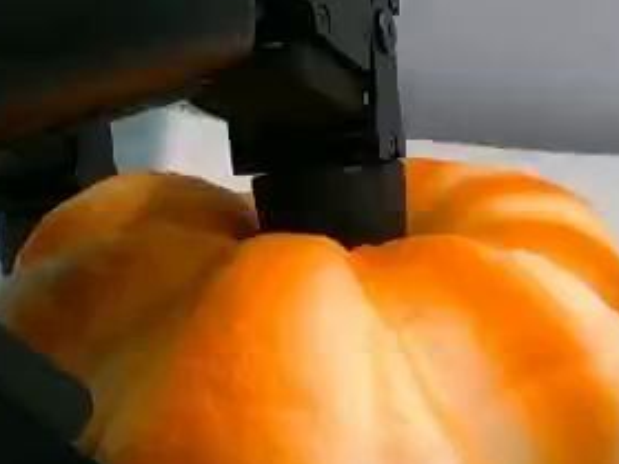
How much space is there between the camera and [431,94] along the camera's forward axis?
476 millimetres

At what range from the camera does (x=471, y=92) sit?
47.5cm

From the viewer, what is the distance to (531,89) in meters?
0.474

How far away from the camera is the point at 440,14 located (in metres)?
0.455

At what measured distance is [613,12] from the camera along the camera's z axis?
452 mm

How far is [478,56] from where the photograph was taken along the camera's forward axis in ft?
1.528

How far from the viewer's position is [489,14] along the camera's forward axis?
1.490 ft

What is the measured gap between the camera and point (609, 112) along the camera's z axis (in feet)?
1.576
